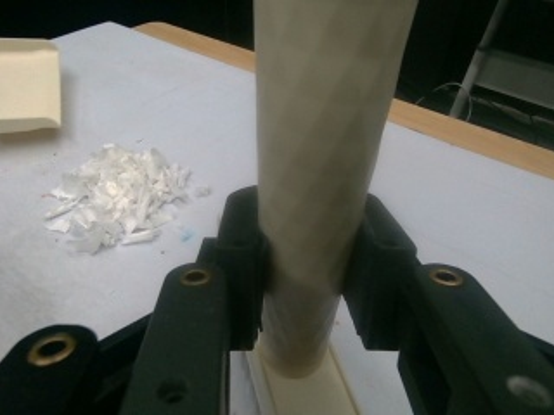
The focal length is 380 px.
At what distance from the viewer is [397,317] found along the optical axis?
3.17 inches

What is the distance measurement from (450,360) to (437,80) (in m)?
1.840

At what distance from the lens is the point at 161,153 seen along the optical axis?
375 millimetres

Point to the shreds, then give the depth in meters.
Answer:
[115, 197], 0.316 meters

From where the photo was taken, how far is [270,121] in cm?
6.7

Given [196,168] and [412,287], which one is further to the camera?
[196,168]

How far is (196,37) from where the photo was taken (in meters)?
0.651

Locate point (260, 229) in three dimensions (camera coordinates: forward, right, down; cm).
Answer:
(8.7, -0.4, 0.5)

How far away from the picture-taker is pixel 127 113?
0.428 metres

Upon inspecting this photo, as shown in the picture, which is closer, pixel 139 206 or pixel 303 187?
pixel 303 187

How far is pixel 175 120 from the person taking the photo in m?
0.422

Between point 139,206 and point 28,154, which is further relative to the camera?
point 28,154

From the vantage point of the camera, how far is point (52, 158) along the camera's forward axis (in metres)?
0.361

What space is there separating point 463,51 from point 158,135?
59.79 inches

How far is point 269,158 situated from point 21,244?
288 mm

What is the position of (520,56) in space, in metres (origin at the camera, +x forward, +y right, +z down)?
(1.397, 0.898, -0.560)

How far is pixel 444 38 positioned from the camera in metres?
1.555

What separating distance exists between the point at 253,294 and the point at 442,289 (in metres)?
0.037
